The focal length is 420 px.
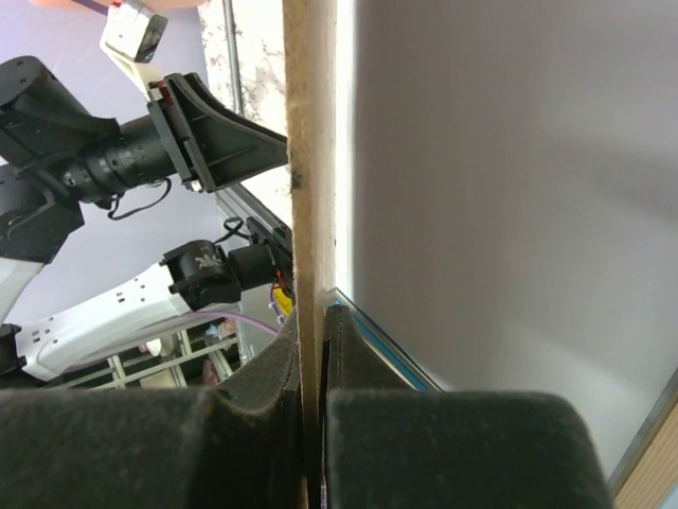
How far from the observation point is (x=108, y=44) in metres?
0.33

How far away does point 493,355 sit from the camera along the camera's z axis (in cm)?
29.1

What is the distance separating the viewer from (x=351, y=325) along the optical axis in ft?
0.38

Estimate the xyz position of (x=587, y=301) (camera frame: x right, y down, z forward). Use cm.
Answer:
(13.0, 2.4, 21.8)

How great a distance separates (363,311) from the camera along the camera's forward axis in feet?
1.44

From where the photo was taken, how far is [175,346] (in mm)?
2601

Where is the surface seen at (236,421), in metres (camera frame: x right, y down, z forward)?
(-0.010, 0.016, 0.040)

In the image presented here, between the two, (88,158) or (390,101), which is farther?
(88,158)

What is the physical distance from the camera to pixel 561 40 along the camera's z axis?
0.631 feet

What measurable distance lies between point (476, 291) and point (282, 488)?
24.7cm

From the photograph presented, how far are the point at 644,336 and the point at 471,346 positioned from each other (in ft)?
0.40

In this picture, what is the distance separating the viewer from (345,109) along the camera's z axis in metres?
0.36

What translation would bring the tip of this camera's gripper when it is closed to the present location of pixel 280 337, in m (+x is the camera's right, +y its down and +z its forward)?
(-0.010, 0.001, -0.043)

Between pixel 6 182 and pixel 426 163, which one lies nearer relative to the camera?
pixel 426 163

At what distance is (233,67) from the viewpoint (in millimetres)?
555

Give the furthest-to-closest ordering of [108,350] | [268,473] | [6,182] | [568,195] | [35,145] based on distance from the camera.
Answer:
[108,350]
[6,182]
[35,145]
[568,195]
[268,473]

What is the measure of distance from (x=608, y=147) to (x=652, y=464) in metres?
0.16

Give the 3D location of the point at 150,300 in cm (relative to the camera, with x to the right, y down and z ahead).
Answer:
(-24.0, 5.5, 52.0)

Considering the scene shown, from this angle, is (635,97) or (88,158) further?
(88,158)

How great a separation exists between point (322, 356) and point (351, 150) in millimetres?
304

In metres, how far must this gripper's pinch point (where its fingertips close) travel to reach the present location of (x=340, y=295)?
0.33

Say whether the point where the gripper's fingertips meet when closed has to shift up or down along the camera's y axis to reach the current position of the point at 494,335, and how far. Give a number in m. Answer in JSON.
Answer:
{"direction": "down", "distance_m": 0.034}

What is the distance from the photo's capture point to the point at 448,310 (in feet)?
1.04

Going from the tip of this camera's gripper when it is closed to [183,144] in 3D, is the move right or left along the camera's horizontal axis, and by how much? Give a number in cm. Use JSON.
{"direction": "left", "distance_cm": 13.2}

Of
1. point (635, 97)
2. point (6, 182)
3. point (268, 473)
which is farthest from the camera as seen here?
point (6, 182)

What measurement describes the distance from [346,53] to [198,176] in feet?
0.55

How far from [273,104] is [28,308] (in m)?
0.63
